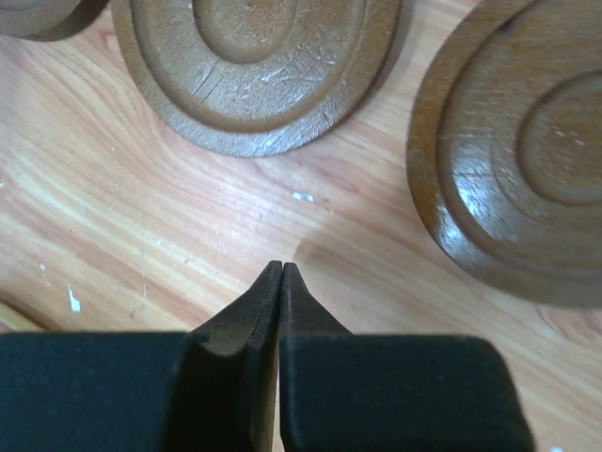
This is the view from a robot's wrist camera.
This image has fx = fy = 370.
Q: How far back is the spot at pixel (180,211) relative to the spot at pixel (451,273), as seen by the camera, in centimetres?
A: about 3.0 centimeters
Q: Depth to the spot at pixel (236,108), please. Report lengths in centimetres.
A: about 14.0 centimeters
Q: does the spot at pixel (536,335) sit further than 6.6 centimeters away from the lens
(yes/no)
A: yes
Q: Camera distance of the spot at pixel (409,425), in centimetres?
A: about 2.9 centimeters
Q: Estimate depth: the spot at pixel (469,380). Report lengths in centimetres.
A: about 3.2 centimeters
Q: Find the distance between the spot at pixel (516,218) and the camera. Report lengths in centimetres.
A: about 12.1 centimeters
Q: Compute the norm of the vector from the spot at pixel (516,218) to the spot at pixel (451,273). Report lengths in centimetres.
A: about 3.3 centimeters
